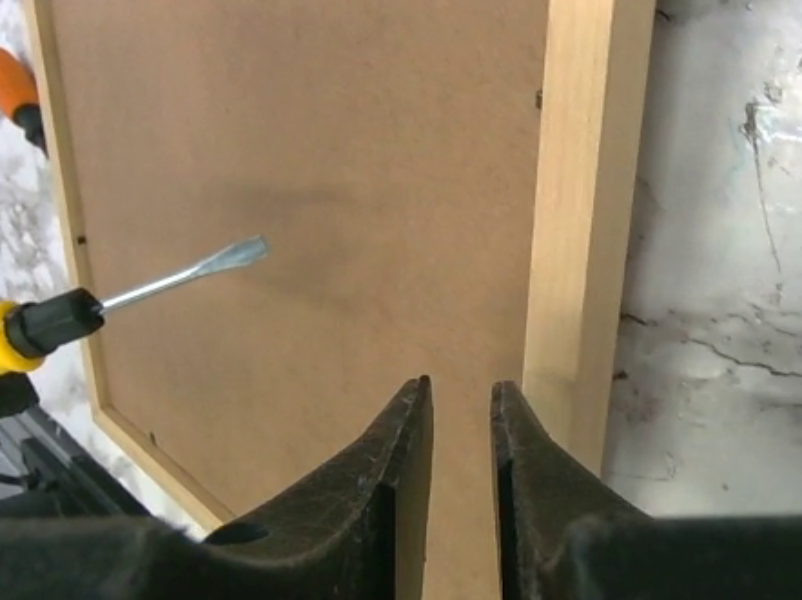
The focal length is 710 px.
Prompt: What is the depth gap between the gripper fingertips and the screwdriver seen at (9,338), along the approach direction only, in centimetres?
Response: 2.4 centimetres.

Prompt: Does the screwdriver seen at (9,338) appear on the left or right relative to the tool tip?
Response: Left.

